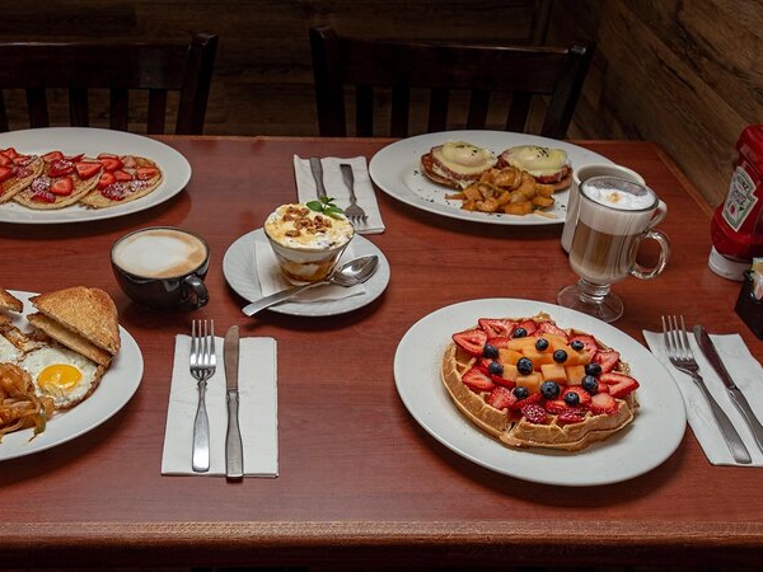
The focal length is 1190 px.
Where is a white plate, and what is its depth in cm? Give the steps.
Location: (541, 462)
Endpoints: (393, 362), (680, 439)
Apparent size = √((680 − 393)² + (439 − 362)²) = 297 px
Actual size ≈ 26.2 cm
Depth = focal length × actual size / apparent size = 1190 × 26.2 / 297 = 105.0 cm
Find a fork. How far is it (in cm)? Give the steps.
Location: (201, 375)
Endpoints: (200, 472), (202, 320)
Apparent size = √((202 − 200)² + (472 − 320)²) = 152 px
Actual size ≈ 14.1 cm
Depth = focal length × actual size / apparent size = 1190 × 14.1 / 152 = 110.4 cm
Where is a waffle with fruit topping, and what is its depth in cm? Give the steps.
Location: (538, 383)
Endpoints: (444, 360), (637, 406)
Apparent size = √((637 − 444)² + (406 − 360)²) = 198 px
Actual size ≈ 17.6 cm
Depth = focal length × actual size / apparent size = 1190 × 17.6 / 198 = 105.8 cm
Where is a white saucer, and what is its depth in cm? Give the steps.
Location: (253, 291)
Endpoints: (224, 270), (385, 287)
Apparent size = √((385 − 224)² + (287 − 270)²) = 162 px
Actual size ≈ 16.9 cm
Depth = focal length × actual size / apparent size = 1190 × 16.9 / 162 = 124.1 cm
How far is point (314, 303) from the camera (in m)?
1.203
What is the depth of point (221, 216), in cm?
136.7
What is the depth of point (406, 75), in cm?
165.4
